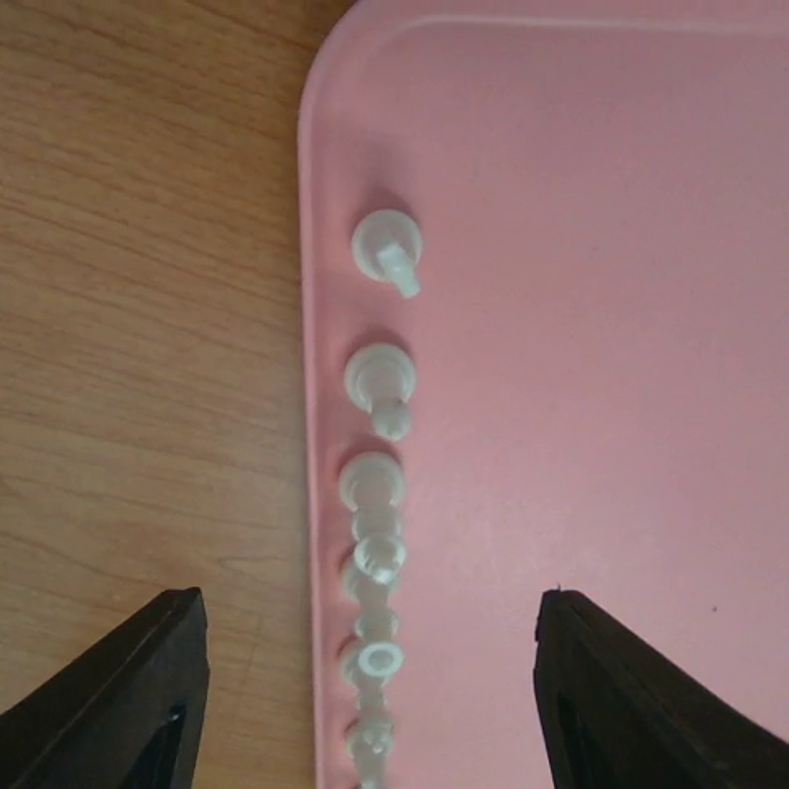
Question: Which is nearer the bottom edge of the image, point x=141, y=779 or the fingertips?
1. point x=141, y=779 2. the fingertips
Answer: 1.

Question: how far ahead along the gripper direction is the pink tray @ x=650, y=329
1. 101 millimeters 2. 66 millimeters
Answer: 1.

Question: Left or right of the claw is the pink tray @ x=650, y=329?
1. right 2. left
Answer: 1.

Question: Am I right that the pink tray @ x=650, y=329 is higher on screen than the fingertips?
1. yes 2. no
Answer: 1.

